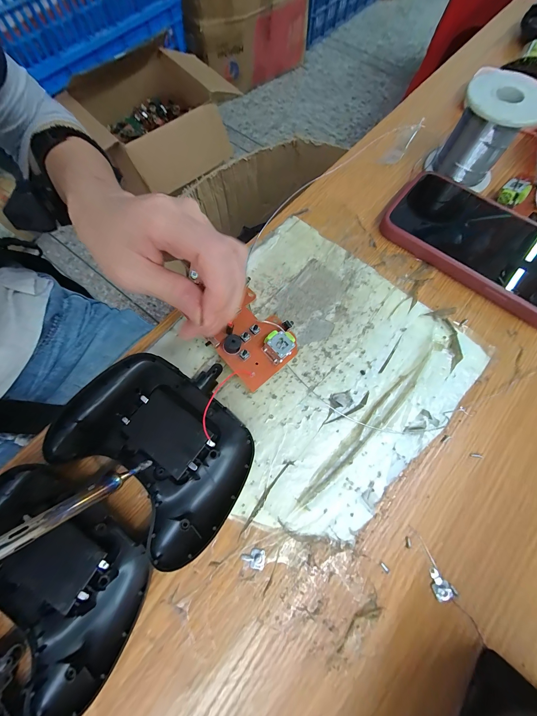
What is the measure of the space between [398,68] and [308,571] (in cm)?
237.2

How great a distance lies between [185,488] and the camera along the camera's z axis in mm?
168

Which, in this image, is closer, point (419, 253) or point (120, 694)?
point (120, 694)

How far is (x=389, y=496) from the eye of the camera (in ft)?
0.57

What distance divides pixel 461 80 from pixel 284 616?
55.9 cm

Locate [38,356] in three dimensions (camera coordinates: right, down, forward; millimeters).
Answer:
(-246, -2, 282)

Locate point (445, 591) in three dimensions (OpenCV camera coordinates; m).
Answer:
(0.107, 0.140, 0.159)

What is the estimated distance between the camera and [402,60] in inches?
59.46

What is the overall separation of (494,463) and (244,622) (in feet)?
0.63

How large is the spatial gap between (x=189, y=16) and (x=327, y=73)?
0.78 meters

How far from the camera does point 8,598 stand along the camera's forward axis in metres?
0.15

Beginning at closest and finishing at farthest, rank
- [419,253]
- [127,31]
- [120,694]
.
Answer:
[120,694] < [419,253] < [127,31]

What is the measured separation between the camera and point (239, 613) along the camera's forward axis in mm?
157

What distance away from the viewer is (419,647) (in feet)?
0.50

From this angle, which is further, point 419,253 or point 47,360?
point 47,360

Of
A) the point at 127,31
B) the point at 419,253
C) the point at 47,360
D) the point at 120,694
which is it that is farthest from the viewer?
the point at 127,31

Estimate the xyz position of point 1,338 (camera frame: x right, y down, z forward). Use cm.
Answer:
(-25.5, -2.0, 25.1)

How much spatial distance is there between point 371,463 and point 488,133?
0.28 m

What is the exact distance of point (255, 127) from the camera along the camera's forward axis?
133.7 cm

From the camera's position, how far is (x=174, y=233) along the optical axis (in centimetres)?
12.4

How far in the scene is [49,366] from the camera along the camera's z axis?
0.950 ft

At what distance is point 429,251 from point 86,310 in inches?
15.65

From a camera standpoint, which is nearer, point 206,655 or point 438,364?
point 206,655
